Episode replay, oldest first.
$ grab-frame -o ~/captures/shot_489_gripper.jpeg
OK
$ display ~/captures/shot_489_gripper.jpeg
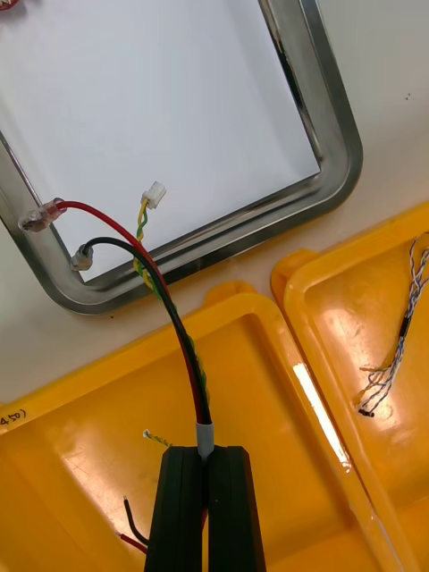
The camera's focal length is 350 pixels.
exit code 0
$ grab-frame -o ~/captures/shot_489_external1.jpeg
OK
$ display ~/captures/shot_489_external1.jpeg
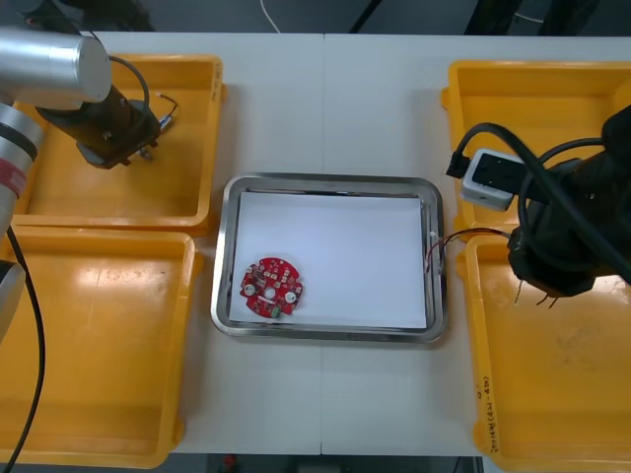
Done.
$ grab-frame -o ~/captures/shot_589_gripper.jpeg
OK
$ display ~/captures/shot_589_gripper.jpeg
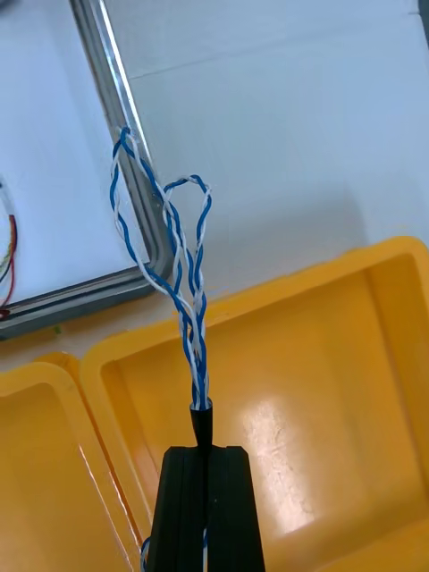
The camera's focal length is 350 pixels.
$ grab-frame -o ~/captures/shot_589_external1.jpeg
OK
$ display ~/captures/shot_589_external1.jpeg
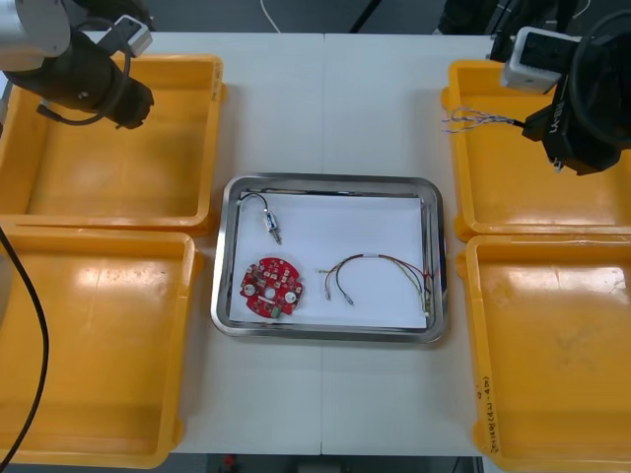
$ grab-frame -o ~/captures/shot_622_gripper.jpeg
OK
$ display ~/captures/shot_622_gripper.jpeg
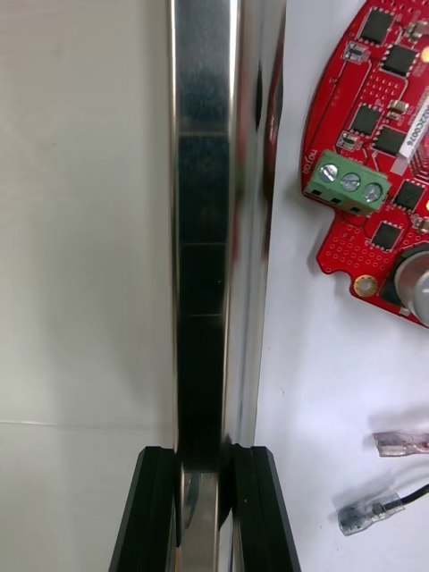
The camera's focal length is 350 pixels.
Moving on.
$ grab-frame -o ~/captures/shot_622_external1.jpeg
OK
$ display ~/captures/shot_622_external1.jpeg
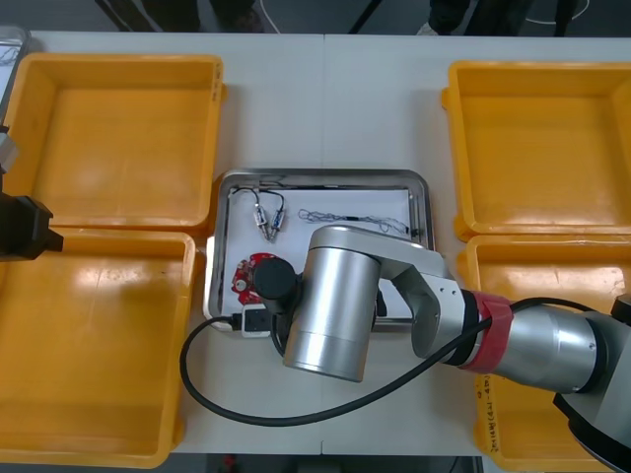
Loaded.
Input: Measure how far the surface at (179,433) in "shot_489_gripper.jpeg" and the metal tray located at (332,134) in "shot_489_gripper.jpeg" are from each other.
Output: 0.29 metres
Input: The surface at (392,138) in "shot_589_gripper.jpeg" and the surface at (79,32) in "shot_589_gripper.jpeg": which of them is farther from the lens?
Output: the surface at (392,138) in "shot_589_gripper.jpeg"
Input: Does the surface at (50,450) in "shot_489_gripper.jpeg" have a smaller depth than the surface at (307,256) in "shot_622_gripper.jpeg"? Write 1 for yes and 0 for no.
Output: 0
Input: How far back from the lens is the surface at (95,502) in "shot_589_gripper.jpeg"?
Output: 0.33 metres
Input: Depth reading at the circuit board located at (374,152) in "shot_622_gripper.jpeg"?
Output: 0.08 metres
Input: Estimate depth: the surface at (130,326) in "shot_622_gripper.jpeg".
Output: 0.11 metres
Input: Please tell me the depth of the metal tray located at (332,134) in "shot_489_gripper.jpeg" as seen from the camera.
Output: 0.26 metres
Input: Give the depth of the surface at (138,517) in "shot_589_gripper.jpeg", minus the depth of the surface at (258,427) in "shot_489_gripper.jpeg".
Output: -0.07 metres
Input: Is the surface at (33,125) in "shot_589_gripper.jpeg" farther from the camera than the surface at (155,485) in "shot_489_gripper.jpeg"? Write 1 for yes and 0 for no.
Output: 0
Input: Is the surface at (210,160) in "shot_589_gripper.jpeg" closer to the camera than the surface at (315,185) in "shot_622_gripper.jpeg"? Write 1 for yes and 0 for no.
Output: 0
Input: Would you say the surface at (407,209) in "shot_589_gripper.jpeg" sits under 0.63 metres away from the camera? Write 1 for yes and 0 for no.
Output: 1
